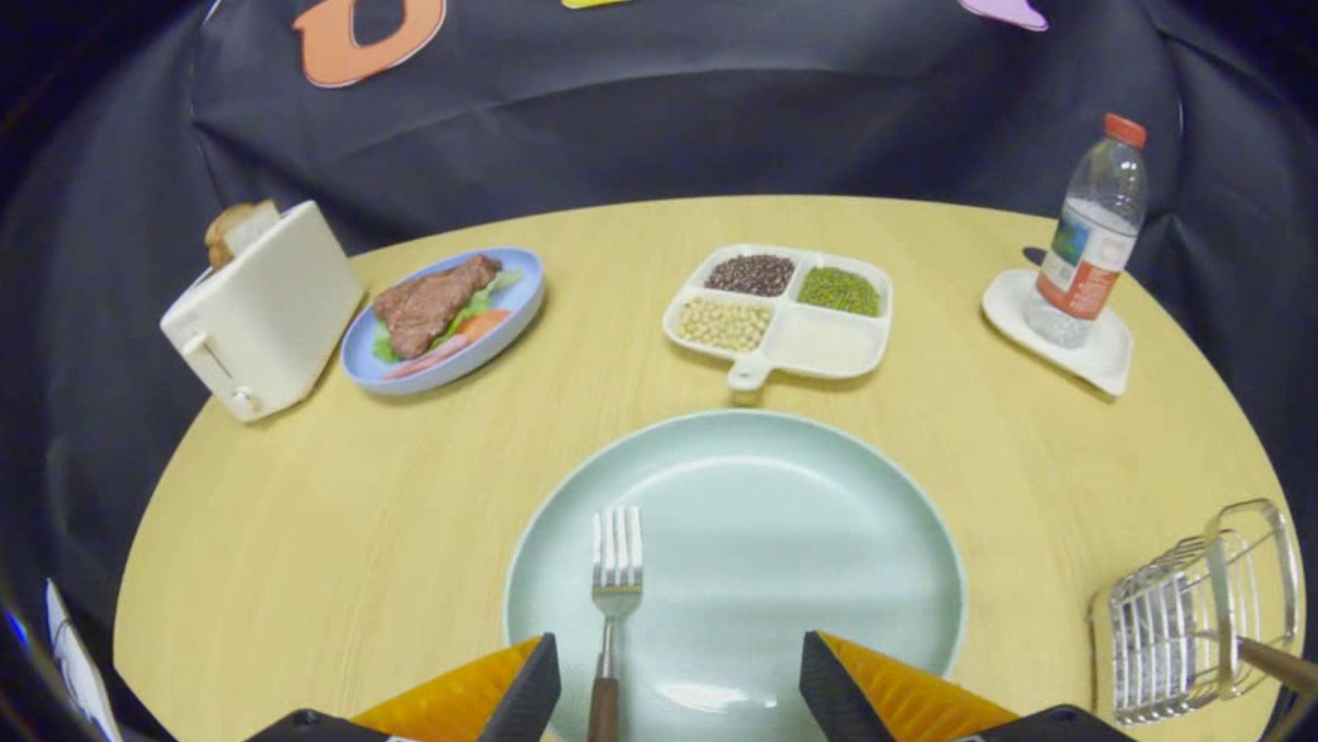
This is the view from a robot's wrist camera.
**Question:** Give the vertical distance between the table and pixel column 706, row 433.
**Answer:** 2 cm

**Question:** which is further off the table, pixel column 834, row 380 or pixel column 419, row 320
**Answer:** pixel column 419, row 320

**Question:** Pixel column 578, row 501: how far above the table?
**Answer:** 2 cm

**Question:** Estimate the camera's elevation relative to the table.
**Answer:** 22 cm

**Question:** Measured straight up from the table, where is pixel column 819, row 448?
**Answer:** 2 cm

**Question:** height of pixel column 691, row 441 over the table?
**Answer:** 2 cm

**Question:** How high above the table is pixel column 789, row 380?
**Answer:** 0 cm

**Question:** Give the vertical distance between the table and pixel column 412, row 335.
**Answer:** 3 cm

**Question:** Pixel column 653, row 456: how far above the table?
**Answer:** 2 cm

